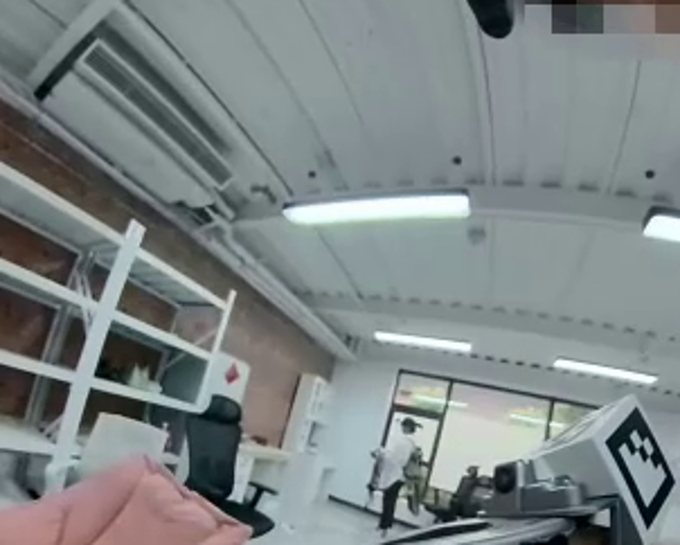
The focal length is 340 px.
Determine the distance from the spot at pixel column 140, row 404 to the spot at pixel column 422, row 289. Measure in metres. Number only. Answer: 3.30
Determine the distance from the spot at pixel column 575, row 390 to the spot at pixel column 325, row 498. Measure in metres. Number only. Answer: 4.57
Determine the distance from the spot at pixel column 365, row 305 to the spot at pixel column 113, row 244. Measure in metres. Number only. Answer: 3.31
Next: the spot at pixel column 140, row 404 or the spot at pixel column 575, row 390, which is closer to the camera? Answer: spot at pixel column 140, row 404
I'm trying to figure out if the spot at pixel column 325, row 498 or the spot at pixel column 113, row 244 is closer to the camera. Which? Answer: spot at pixel column 113, row 244
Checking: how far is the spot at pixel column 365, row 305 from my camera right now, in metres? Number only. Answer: 4.65
